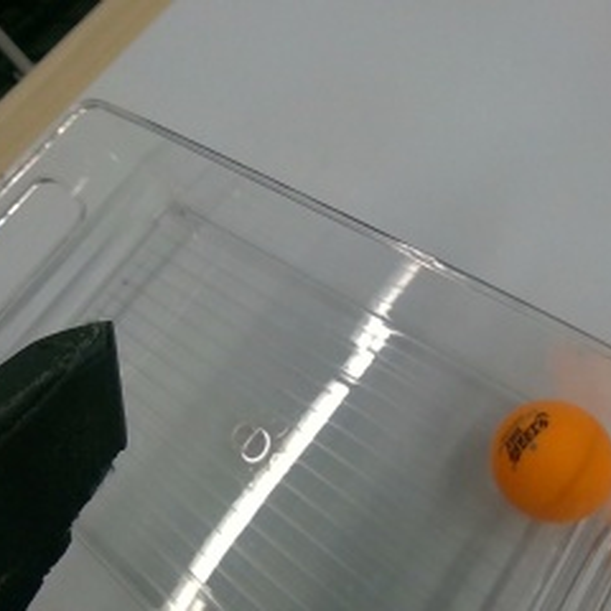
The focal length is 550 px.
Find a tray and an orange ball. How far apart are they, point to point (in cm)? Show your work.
Tray: pixel (329, 362), depth ≈ 24.9 cm
Orange ball: pixel (556, 454), depth ≈ 17.2 cm
Offset across the image ≈ 7.6 cm
Depth offset = 24.9 − 17.2 = 7.7 cm
Straight-line distance = √(offset across the image² + depth offset²) = √(7.6² + 7.7²) = 10.8 cm
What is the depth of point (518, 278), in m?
0.25
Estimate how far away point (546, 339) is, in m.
0.23
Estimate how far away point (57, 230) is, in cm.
32.4
